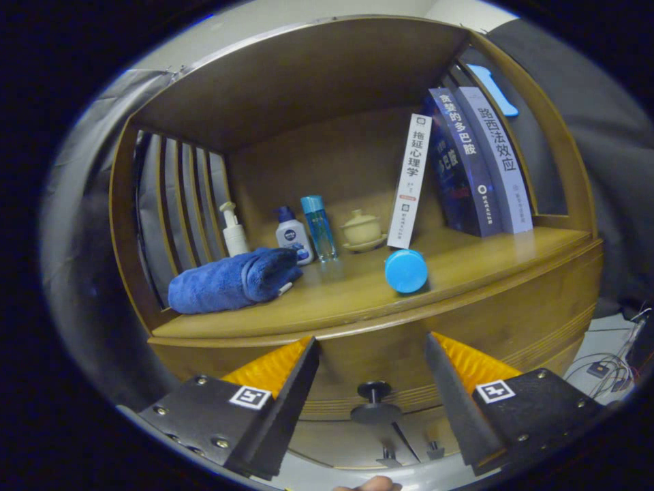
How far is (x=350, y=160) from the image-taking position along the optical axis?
0.47m

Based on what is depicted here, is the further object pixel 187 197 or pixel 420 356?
pixel 187 197

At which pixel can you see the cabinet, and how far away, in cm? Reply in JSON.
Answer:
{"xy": [353, 171], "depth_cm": 47.2}

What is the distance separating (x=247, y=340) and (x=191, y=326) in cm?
10.5

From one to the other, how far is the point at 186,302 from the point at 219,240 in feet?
0.72

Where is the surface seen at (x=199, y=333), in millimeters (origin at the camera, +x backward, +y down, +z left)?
(-181, 96, 133)

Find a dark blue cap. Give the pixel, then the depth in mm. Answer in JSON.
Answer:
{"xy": [284, 214], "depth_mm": 443}

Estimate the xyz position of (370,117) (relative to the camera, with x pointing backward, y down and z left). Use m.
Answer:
(-0.445, -0.353, -0.087)

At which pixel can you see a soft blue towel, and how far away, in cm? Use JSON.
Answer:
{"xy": [233, 279], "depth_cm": 22.3}

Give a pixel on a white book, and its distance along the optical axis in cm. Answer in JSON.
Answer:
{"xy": [410, 181], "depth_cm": 29.4}

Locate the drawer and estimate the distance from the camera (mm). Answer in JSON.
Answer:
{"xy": [372, 372], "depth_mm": 134}

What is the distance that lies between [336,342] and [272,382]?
0.207ft

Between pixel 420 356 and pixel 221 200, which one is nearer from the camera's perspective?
pixel 420 356

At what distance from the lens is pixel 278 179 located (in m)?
0.50

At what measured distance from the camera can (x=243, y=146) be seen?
1.612 ft

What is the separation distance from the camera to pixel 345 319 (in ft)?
0.48

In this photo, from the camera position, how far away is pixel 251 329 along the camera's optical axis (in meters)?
0.17

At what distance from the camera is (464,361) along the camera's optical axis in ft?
0.28

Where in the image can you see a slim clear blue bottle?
[319,228]

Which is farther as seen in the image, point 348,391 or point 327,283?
point 327,283

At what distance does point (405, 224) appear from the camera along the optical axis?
1.003ft

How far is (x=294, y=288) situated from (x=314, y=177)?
320 mm

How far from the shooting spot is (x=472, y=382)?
6.3cm
